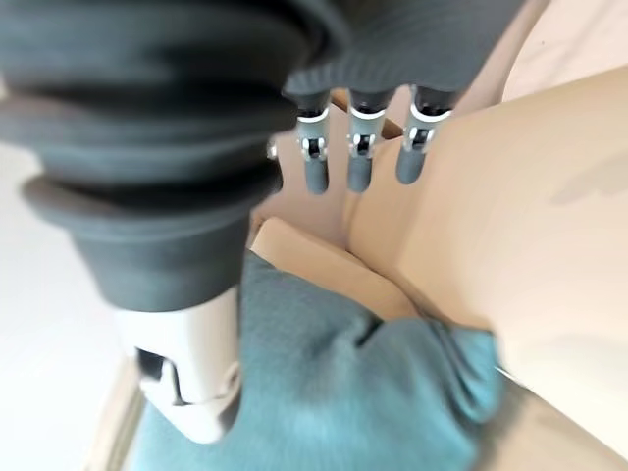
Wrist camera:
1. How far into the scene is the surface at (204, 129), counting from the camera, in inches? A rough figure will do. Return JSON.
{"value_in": 2}
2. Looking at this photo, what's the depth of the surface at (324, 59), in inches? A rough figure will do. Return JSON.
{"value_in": 3}
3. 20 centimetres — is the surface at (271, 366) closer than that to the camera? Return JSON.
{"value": false}
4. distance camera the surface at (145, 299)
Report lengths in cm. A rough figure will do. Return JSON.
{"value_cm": 6}
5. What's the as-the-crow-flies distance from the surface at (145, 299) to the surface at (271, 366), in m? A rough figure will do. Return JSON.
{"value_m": 0.26}
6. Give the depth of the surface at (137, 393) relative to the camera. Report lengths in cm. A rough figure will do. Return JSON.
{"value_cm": 47}
